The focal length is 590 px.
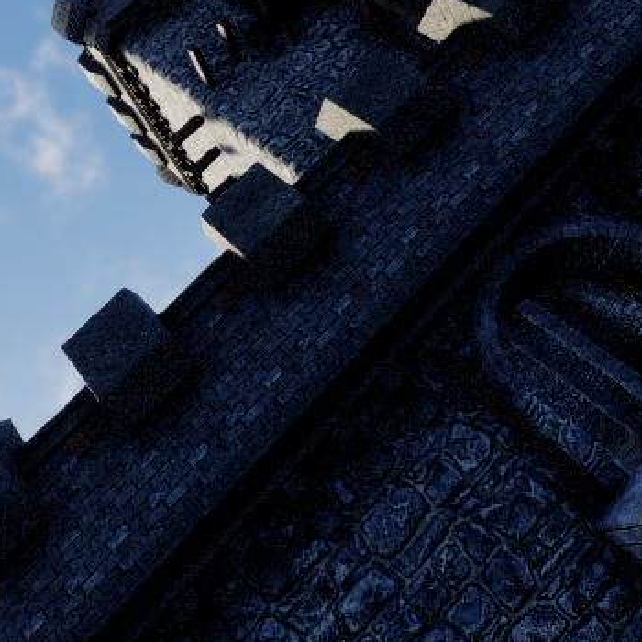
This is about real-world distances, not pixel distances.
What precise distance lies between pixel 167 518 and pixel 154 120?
18565mm

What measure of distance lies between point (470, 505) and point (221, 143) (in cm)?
1474

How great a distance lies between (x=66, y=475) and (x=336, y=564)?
13.2 feet

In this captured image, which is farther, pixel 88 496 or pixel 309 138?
pixel 309 138

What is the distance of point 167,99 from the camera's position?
19.9m

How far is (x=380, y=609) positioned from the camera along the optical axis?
8.09 meters

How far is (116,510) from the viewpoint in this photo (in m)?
8.49

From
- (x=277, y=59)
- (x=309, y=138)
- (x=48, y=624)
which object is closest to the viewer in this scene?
(x=48, y=624)

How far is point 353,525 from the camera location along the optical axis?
844 cm

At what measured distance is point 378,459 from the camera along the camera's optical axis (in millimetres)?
8517

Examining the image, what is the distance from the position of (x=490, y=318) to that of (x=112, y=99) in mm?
21358

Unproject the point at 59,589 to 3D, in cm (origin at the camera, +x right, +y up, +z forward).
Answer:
(-356, -356, 826)

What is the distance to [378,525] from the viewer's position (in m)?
8.40

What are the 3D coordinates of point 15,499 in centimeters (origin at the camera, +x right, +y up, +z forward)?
(-429, -245, 829)

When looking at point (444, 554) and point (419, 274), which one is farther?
point (419, 274)

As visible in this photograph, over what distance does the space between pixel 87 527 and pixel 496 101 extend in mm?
9114

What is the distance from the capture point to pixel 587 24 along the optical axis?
9.98 m

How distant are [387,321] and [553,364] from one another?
34.8 ft

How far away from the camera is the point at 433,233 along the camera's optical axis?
9126 mm

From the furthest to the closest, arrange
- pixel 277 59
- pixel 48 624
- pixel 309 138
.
pixel 277 59 → pixel 309 138 → pixel 48 624

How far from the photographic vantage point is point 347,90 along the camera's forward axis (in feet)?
31.8

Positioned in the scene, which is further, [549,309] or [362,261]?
[549,309]

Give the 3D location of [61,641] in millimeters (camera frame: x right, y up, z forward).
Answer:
(-3401, -4071, 8050)
